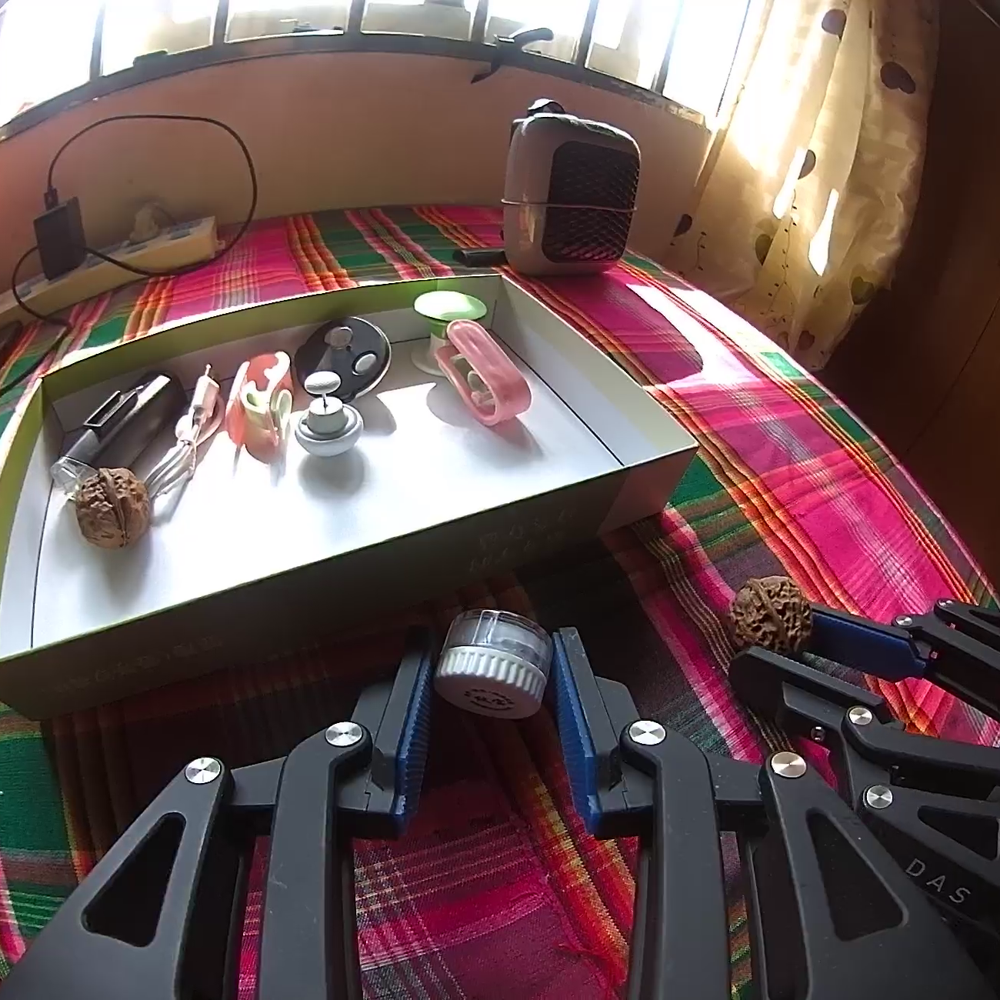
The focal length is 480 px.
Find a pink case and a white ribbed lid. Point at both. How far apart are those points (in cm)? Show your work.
Pink case: at (506, 397), depth ≈ 18.4 cm
White ribbed lid: at (489, 681), depth ≈ 10.3 cm
Offset in the image plane ≈ 8.6 cm
Depth offset = 18.4 - 10.3 = 8.1 cm
Straight-line distance = √(offset in the image plane² + depth offset²) = √(8.6² + 8.1²) = 11.8 cm
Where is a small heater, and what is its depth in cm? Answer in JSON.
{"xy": [575, 171], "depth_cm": 26.5}
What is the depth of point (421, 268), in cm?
31.1
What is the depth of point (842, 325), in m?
0.59
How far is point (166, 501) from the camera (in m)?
0.15
